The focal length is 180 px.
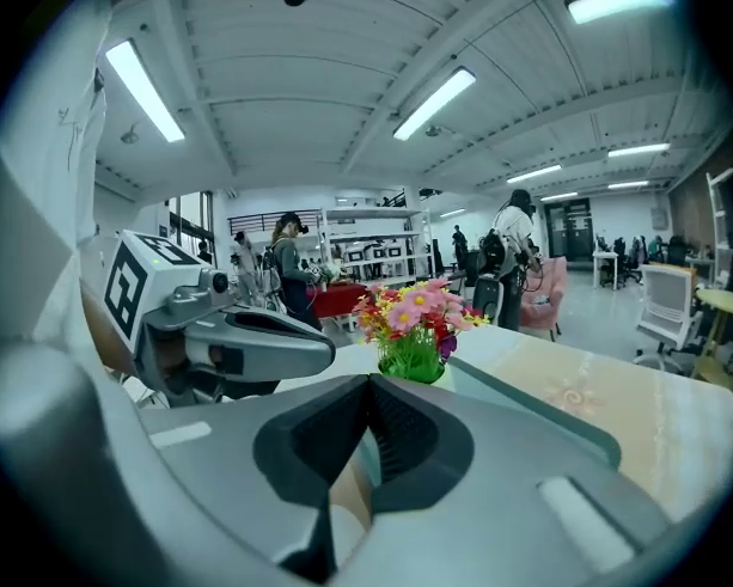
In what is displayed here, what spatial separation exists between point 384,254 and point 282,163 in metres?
2.35

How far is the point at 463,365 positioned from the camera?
0.31 metres

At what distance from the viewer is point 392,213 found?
303.1 cm

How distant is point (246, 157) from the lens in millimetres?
2041

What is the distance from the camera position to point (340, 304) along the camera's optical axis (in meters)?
1.80

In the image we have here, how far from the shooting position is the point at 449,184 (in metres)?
3.73

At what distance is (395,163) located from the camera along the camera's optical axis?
303.5 centimetres

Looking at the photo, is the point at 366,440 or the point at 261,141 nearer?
the point at 366,440

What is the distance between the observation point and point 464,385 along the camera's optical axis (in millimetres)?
270

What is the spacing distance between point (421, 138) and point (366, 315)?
326.4cm

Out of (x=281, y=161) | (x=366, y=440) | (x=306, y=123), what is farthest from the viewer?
(x=281, y=161)

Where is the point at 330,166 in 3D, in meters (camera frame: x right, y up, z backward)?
(-0.667, 2.293, -2.838)

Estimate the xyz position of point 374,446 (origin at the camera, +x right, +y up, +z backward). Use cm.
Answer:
(0.9, -18.9, -18.6)

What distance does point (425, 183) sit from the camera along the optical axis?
138.29 inches

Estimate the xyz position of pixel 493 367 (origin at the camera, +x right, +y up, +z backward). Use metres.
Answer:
(0.244, -0.146, -0.294)

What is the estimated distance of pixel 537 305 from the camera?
127.4 centimetres

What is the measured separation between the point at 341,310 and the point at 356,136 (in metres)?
2.41

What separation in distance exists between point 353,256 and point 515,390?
8.787 feet

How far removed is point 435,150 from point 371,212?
1690mm

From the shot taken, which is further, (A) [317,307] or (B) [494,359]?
(A) [317,307]

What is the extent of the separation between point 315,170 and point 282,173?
57.1 cm

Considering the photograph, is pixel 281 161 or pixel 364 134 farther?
pixel 281 161

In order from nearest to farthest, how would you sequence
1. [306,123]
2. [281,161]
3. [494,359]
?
[494,359]
[306,123]
[281,161]
